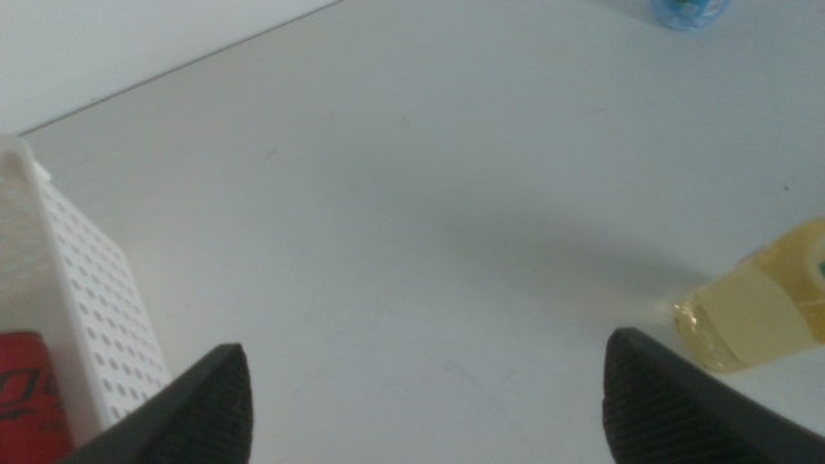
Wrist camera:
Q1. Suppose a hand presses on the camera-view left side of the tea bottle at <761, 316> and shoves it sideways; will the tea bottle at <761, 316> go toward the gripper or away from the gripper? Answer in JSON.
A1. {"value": "away from the gripper"}

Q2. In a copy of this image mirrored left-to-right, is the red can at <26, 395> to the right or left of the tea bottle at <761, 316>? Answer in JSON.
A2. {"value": "right"}

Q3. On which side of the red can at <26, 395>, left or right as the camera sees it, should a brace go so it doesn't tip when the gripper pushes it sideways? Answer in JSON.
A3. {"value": "left"}

